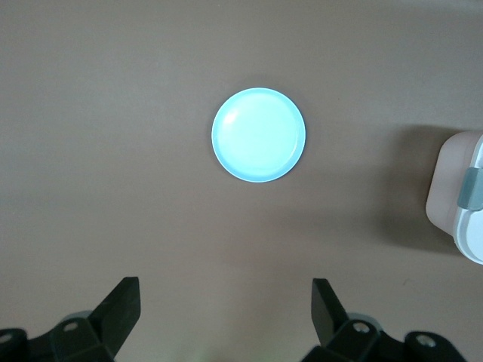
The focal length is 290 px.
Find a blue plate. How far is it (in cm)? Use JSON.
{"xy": [259, 127], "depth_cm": 58.9}
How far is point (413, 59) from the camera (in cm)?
56.2
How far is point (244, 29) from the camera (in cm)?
56.7
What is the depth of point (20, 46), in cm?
59.2
